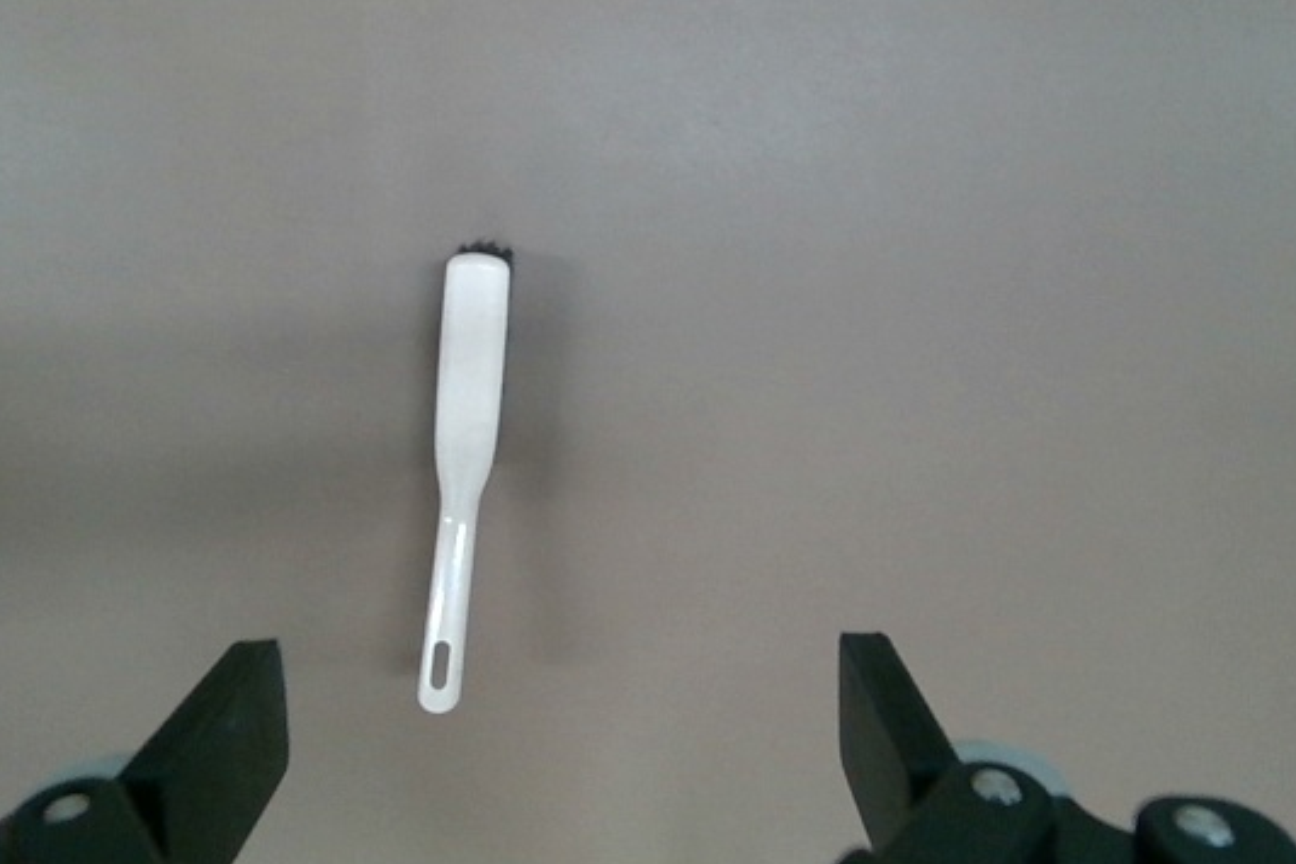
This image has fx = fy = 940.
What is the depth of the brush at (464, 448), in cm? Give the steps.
Real size: about 28.6 cm
Endpoints: (444, 711), (480, 251)
Apparent size = sqrt((480 - 444)^2 + (711 - 251)^2) = 461 px
Distance from the camera = focal length * real size / apparent size = 940 * 28.6 / 461 = 58.3 cm
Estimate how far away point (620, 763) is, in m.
0.664
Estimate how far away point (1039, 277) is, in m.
0.630
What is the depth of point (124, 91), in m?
0.590
